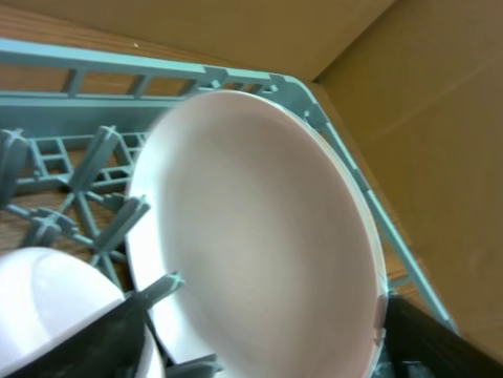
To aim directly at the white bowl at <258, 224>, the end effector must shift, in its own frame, down.
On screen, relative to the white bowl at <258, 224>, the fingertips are lower.
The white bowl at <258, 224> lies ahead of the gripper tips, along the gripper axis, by 13.9 centimetres.
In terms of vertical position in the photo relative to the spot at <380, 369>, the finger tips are further up.
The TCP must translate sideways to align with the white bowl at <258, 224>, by 0.6 centimetres to the left.
